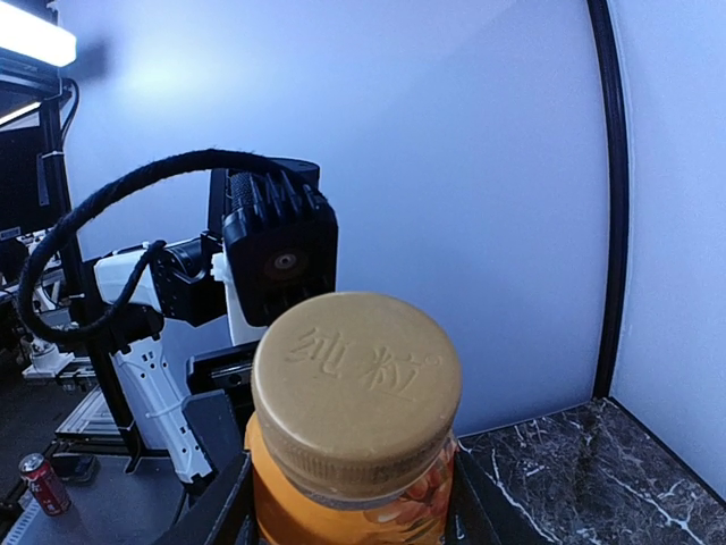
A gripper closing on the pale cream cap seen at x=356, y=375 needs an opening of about 36 mm.
